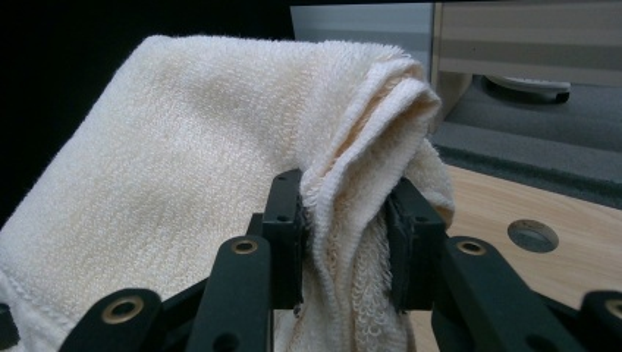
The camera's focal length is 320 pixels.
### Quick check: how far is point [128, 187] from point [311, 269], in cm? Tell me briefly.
Looks like 7.6 cm.

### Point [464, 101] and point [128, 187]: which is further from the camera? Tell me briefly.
It's point [464, 101].

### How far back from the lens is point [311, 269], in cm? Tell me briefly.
That's 8.6 cm.

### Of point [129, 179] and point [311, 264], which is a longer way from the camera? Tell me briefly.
Point [129, 179] is deeper.

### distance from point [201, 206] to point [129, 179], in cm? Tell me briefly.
I'd say 3.0 cm.

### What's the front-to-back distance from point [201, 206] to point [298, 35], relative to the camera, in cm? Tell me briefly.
Point [298, 35] sits 150.9 cm further back.

